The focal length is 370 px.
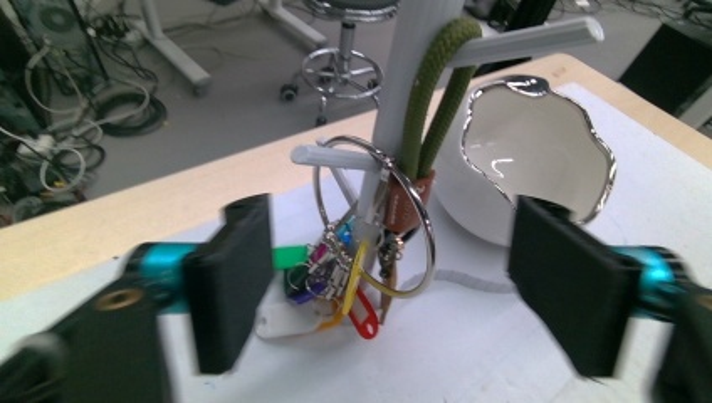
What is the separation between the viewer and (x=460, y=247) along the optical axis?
0.958ft

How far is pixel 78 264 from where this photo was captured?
0.893ft

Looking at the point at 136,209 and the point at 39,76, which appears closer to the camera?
the point at 136,209

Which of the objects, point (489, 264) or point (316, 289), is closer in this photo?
point (316, 289)

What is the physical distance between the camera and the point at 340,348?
0.245m

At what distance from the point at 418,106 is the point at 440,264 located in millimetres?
177

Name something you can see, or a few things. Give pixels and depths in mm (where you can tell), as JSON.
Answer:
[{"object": "large metal ring", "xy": [425, 227]}, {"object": "white peg stand", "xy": [392, 98], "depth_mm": 138}, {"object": "egg-shaped white bowl", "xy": [529, 146], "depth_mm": 311}]

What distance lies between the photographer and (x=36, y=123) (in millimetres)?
1140

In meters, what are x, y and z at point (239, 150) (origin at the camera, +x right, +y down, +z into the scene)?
(-0.402, -0.176, 1.251)

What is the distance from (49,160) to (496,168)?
128.5cm

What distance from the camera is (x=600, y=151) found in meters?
0.279

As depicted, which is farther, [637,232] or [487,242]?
[637,232]

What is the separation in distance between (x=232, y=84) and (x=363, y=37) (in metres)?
0.771

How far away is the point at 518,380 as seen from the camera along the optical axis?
24.7cm

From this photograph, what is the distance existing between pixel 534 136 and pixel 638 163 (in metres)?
0.211

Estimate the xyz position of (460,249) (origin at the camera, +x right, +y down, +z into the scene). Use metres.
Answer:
(0.084, 0.038, 0.291)

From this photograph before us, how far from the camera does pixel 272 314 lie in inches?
9.91

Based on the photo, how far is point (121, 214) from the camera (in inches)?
12.01
